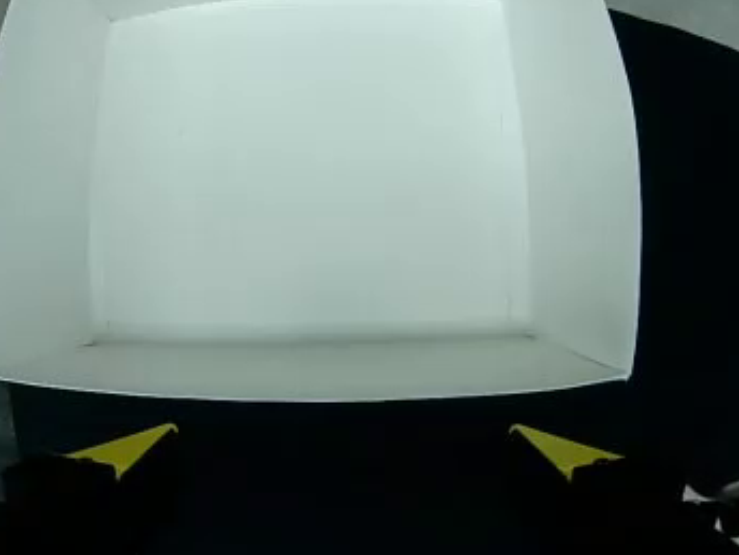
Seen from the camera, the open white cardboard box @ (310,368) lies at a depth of 26.7 cm.
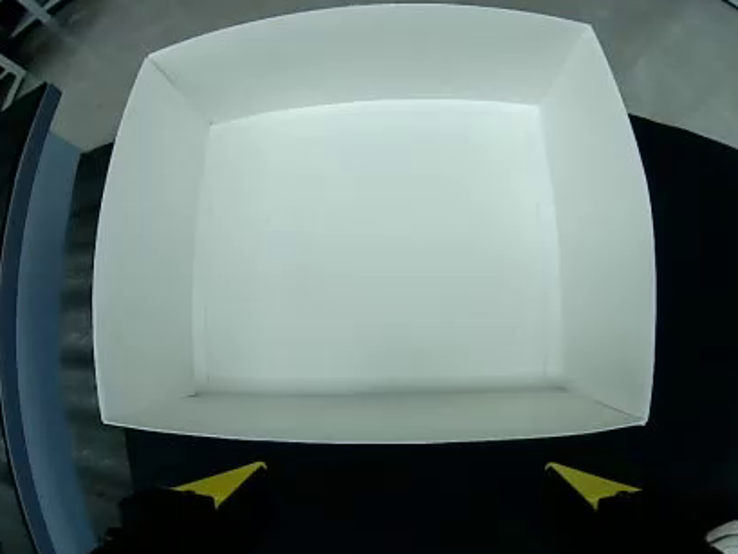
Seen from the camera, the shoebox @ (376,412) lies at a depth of 26.3 cm.
